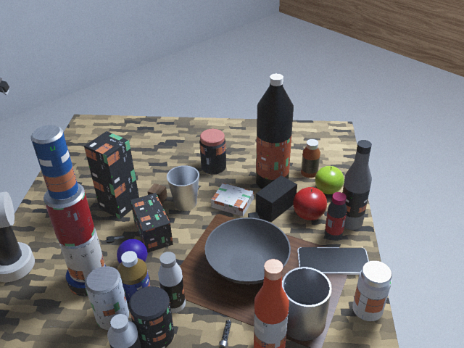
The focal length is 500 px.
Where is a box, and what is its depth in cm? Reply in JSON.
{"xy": [151, 222], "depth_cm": 112.0}
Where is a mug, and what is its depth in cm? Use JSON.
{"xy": [307, 293], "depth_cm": 100.7}
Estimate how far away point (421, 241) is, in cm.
231.9
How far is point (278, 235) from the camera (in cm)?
111.8
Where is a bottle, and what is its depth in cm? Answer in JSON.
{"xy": [133, 274], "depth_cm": 97.8}
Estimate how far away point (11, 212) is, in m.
1.038
